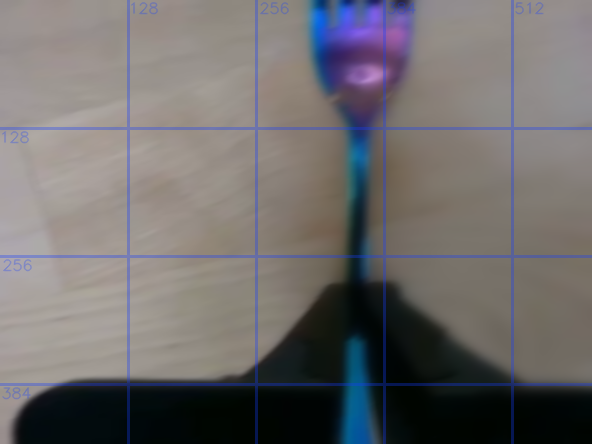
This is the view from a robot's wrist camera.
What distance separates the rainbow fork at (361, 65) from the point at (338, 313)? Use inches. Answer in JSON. {"result_in": 2.2}
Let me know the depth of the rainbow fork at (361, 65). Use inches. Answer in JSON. {"result_in": 3.6}
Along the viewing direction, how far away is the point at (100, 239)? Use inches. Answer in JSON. {"result_in": 4.2}
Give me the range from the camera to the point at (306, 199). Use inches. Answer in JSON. {"result_in": 3.9}
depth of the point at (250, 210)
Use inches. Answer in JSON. {"result_in": 4.0}
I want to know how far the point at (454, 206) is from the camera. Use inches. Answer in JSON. {"result_in": 3.8}
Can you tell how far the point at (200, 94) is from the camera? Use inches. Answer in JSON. {"result_in": 3.9}
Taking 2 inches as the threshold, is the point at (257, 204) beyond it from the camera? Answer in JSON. {"result": true}
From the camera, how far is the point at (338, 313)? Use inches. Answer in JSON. {"result_in": 3.2}
